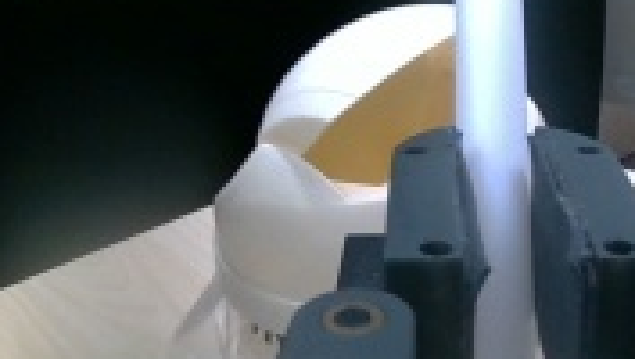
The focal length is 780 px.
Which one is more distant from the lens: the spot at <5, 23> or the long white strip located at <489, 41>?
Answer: The spot at <5, 23>
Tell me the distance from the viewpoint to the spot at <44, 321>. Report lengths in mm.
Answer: 532 mm
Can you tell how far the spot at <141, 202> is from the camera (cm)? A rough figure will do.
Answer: 143 cm
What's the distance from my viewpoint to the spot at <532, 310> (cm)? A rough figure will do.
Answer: 9 cm
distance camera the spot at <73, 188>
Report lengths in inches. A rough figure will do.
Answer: 53 in
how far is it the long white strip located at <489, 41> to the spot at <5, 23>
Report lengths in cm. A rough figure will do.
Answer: 126 cm
